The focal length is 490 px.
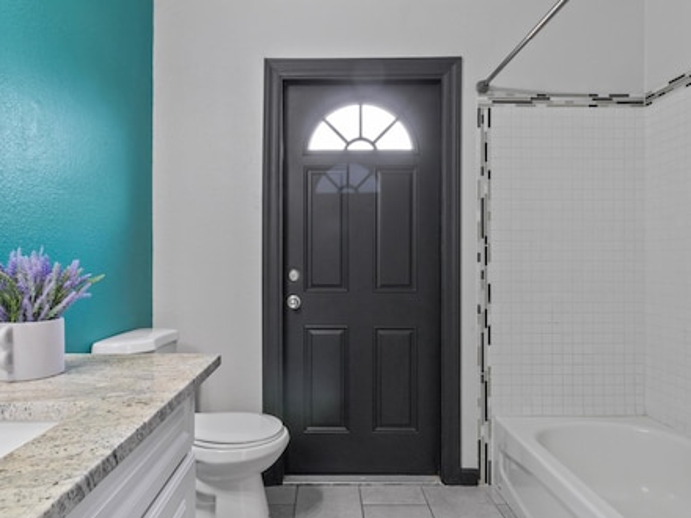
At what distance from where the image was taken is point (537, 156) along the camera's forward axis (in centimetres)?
240

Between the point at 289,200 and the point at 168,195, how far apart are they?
0.59 m

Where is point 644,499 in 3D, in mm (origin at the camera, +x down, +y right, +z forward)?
(977, 1206, 2026)

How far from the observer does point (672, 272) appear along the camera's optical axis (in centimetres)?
220

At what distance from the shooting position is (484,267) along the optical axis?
7.80ft

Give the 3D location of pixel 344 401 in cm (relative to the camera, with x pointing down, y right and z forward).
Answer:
(71, -1, 245)

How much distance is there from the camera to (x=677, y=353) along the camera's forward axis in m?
2.18

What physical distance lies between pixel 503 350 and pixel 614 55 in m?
1.51

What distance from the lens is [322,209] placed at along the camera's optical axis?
2448 millimetres

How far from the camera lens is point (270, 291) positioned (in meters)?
2.35

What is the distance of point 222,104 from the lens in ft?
7.81

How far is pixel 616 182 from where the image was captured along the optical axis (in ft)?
7.86

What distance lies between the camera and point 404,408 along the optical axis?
2.46 metres

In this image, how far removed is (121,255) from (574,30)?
7.66ft

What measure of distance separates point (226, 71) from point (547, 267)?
1.80m

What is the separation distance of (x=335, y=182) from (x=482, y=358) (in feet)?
3.64

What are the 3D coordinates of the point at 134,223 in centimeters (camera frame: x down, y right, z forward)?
(-15, -94, 214)

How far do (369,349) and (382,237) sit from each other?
1.84ft
